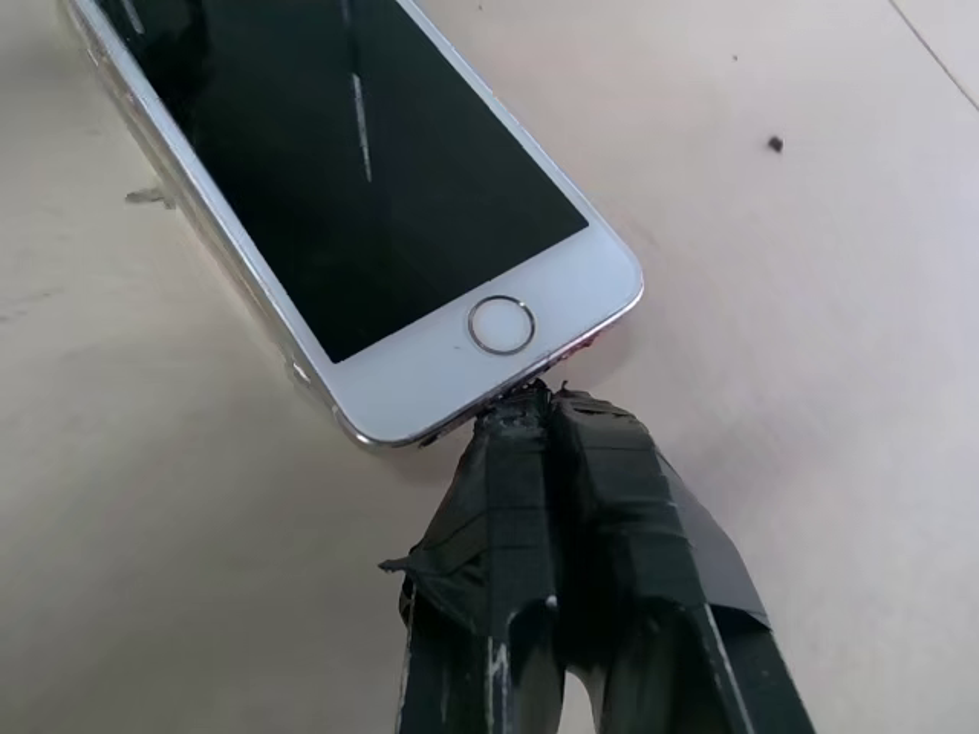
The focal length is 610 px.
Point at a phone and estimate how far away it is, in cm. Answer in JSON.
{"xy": [422, 263], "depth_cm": 10.1}
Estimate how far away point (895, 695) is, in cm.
10.7
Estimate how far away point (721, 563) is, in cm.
6.1
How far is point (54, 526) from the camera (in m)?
0.091
